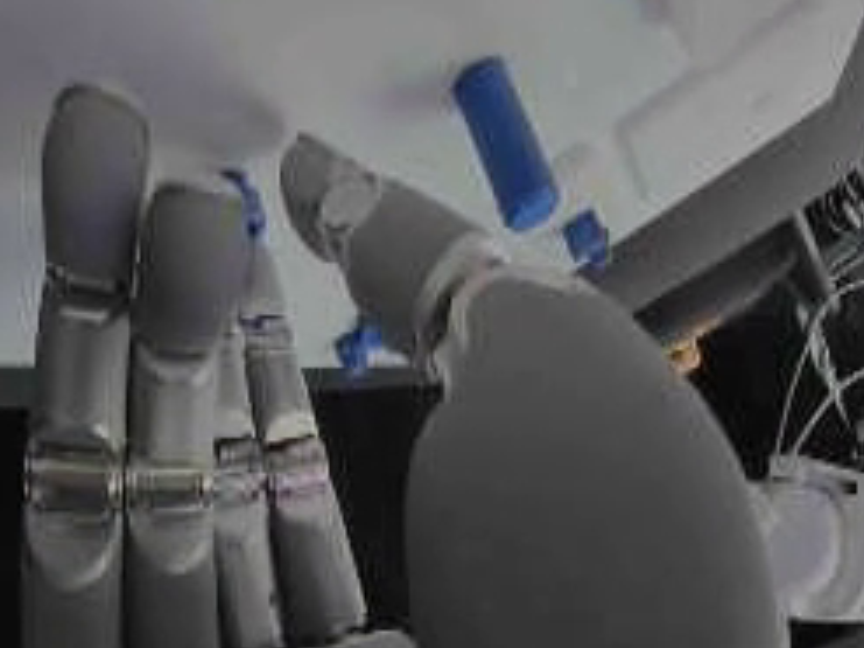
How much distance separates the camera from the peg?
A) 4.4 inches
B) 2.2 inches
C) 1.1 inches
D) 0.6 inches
A
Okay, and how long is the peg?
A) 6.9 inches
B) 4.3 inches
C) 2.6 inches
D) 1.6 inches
D
